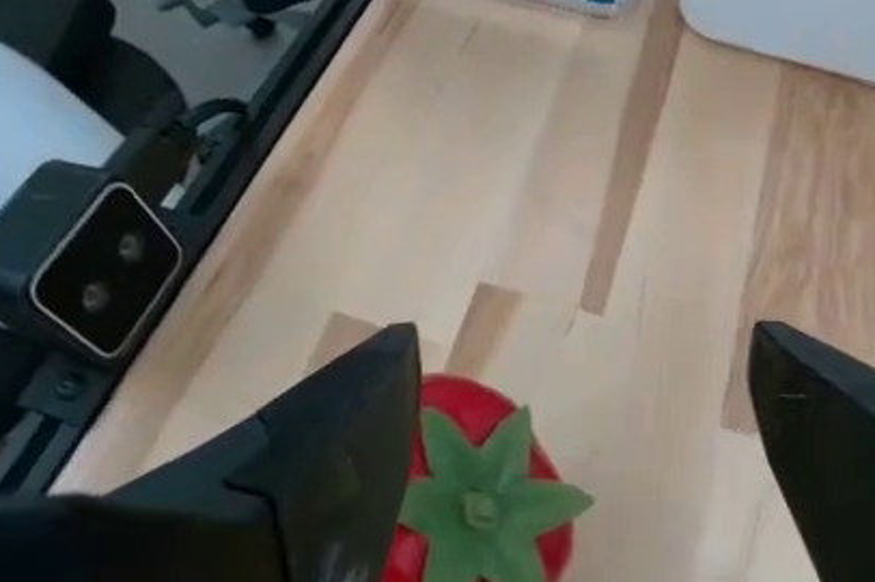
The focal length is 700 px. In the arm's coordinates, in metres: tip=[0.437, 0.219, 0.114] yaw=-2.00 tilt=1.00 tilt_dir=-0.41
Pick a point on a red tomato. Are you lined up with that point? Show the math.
Red tomato: at (462, 397)
Spot straight below the gripper: (575, 536)
Error right in the picture ≈ -0.028 m
Error up in the picture ≈ 0.017 m
Picture right, in the arm's axes = (cos(yaw), sin(yaw)) = (cos(-2.00), sin(-2.00)) = (-0.416, -0.909)
Picture up, in the arm's axes = (-sin(yaw), cos(yaw)) = (0.909, -0.416)
Move = error right · picture right + error up · picture up = -0.028 · (-0.416, -0.909) + 0.017 · (0.909, -0.416) = (0.027, 0.018) m
Target = tip + move = (0.437, 0.219) + (0.027, 0.018) = (0.464, 0.237) m
Length of the move = √(0.027² + 0.018²) = 0.032 m
Lined up (within 0.02 m)? 0.032 ≥ 0.02, so no
